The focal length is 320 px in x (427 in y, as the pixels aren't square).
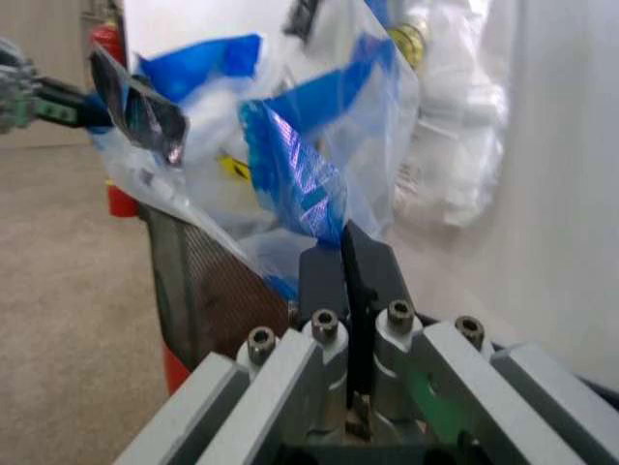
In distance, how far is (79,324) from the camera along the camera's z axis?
1.869ft

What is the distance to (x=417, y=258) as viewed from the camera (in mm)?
531

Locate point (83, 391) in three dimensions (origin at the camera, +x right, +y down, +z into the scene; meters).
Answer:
(-0.323, 0.169, 0.449)

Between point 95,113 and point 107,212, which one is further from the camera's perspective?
point 107,212

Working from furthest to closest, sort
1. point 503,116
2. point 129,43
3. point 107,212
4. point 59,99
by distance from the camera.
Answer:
point 107,212, point 129,43, point 503,116, point 59,99

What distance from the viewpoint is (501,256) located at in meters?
0.466

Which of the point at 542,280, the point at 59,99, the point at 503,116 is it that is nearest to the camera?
the point at 59,99

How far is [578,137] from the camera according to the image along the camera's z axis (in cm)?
39.7

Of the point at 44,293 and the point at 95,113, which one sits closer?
the point at 95,113

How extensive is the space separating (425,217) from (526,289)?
18.3cm

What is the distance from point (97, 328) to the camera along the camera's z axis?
1.843 feet

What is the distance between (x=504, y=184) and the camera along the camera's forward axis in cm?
44.5

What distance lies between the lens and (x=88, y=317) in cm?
58.9

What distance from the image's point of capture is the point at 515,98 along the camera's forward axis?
42.0cm

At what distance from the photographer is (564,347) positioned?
0.449m

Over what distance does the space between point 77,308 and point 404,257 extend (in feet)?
2.051

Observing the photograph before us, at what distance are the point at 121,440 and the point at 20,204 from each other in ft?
3.344

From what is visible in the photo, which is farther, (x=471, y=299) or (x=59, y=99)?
(x=471, y=299)

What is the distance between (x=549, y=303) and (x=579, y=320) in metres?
0.037

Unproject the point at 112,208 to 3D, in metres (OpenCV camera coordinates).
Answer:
(-0.628, -0.065, 1.006)

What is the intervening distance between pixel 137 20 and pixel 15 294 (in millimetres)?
555

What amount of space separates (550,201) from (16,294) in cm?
95.3

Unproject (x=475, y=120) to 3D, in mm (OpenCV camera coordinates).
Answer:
(200, -102, 372)
